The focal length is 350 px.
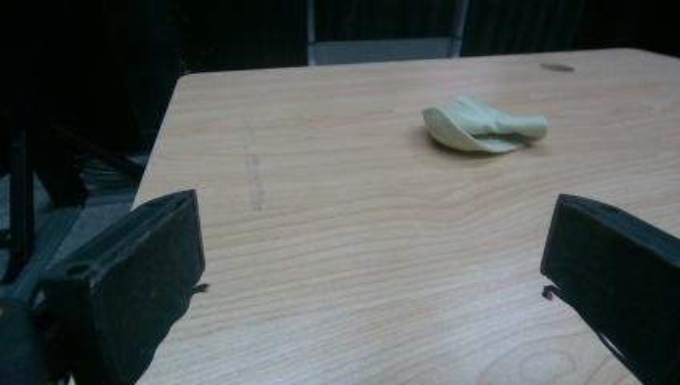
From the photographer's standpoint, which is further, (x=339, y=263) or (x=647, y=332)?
(x=339, y=263)

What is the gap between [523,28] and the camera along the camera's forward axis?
5.742 feet

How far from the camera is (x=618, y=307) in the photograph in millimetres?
70

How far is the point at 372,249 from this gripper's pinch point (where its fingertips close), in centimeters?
8.9

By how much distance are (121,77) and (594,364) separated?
1.69 metres

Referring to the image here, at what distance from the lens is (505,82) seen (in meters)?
0.48

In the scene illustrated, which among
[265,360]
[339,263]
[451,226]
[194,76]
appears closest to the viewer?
[265,360]

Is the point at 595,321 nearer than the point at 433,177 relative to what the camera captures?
Yes

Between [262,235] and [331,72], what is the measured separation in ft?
1.20

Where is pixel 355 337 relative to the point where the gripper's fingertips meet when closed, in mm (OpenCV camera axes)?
(-3, 56, 39)

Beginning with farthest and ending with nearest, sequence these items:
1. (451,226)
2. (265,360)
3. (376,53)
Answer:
1. (376,53)
2. (451,226)
3. (265,360)

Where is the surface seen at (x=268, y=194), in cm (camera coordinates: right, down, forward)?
(-5.0, 0.1, 24.4)

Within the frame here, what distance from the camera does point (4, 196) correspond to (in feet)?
3.90

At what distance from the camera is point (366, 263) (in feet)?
0.62

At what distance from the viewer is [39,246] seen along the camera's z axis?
1028 millimetres

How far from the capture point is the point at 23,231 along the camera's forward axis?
98.1 cm

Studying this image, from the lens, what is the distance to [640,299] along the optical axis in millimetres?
65

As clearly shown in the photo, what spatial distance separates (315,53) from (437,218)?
1.55 meters

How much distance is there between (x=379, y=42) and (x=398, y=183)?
5.155 ft

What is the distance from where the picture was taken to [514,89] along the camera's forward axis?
1.484 ft

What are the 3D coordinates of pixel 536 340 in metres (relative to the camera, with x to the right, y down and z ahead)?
(0.086, 0.065, 0.151)

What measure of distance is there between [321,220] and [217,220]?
0.07m

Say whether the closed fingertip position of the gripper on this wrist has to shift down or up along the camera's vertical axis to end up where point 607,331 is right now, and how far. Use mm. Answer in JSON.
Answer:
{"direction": "down", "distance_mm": 22}

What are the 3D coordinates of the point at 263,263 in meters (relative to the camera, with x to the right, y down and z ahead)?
(-0.041, 0.038, 0.189)

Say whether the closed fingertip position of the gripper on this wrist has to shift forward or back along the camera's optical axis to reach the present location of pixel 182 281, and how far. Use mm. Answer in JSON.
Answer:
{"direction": "back", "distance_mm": 36}

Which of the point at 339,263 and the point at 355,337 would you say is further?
the point at 339,263

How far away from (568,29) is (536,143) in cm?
197.6
